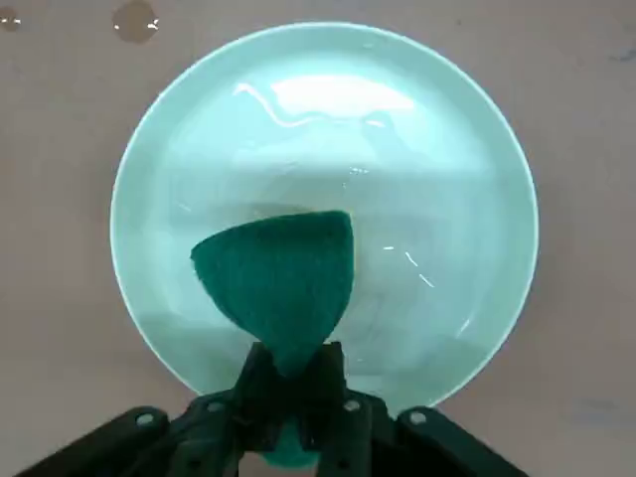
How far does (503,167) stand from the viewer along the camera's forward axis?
16.0cm

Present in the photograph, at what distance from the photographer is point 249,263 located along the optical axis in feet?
0.425

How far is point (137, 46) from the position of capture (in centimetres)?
16.3

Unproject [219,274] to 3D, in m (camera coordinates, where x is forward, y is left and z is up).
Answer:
(0.130, 0.035, -0.011)

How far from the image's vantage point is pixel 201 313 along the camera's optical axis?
7.50 inches

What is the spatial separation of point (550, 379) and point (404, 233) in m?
0.113

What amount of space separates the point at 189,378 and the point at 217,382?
0.045ft

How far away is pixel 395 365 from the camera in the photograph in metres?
0.193

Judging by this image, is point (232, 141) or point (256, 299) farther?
point (232, 141)

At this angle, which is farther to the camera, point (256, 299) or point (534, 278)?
point (534, 278)

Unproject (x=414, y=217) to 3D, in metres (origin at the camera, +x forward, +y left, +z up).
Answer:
(0.177, -0.043, 0.012)

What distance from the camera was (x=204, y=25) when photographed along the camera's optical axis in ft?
0.526

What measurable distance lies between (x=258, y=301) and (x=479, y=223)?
0.349ft

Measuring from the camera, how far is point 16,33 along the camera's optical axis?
163mm

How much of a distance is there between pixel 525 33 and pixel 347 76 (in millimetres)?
75

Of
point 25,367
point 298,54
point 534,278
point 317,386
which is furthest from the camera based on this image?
point 25,367

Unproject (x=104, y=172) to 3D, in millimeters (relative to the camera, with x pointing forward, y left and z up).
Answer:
(178, 101, 33)

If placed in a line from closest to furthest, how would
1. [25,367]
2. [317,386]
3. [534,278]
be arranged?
[317,386] < [534,278] < [25,367]

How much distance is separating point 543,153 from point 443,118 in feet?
0.162

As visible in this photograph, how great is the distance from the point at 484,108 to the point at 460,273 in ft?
0.243

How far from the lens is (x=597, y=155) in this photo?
169 mm

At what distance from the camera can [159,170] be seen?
0.558 ft

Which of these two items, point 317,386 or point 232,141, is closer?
point 317,386
